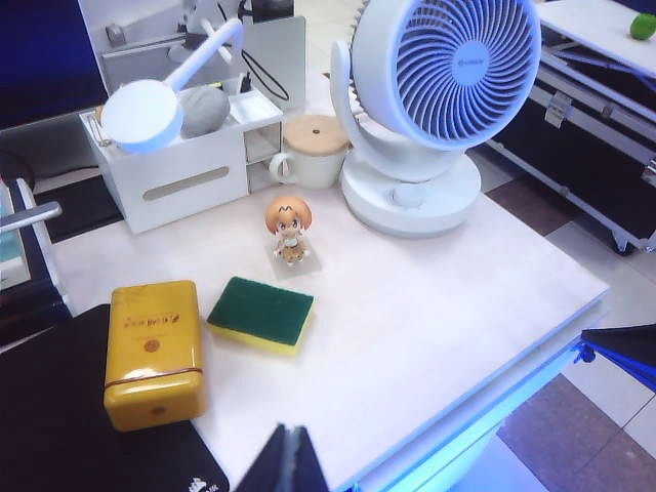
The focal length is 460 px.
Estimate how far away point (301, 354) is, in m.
0.525
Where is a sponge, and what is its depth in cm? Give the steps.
Location: (259, 315)
Opposite edges: (217, 301), (305, 328)
Size in pixels = √((305 − 217)² + (328 − 301)²) = 92 px
Real size ≈ 10.6 cm
Depth = focal length × real size / size in pixels = 460 × 10.6 / 92 = 53.0 cm
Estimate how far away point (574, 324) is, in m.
0.610
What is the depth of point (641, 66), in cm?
154.5
